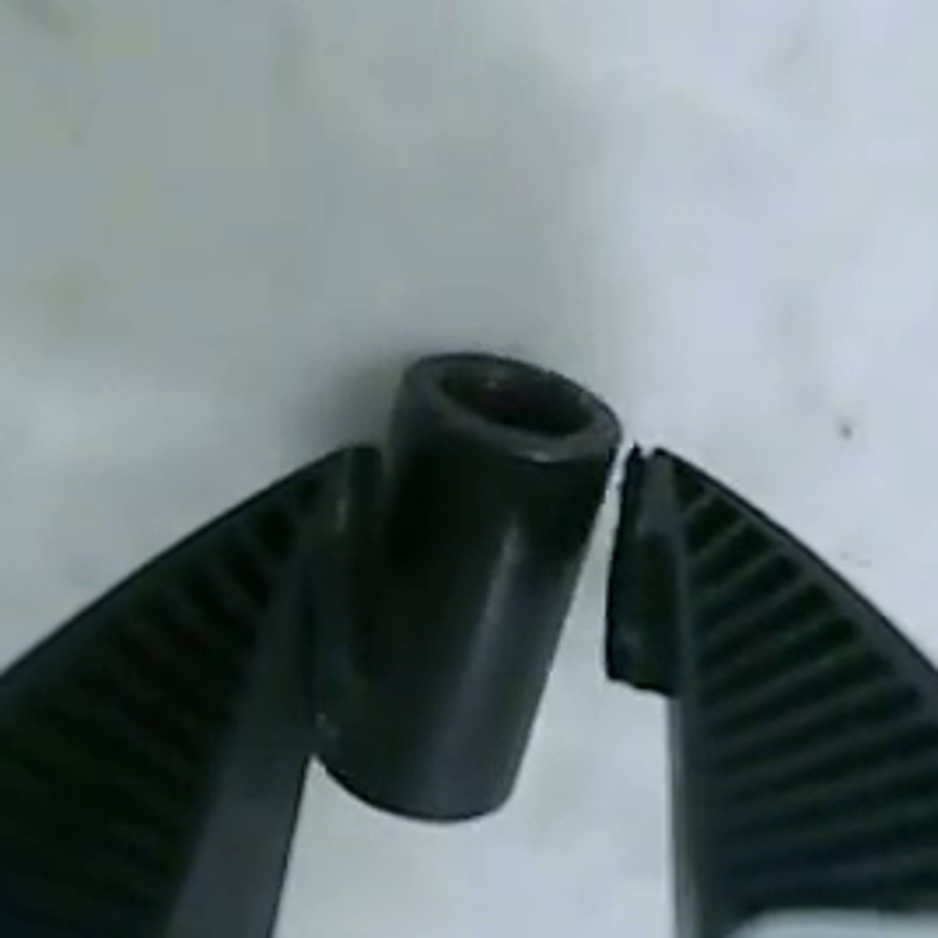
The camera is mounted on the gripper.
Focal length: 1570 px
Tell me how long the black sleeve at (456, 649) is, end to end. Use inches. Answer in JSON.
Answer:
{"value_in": 1.5}
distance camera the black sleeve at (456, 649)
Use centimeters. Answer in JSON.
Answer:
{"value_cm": 12.1}
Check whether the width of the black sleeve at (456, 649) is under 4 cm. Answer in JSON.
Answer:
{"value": true}
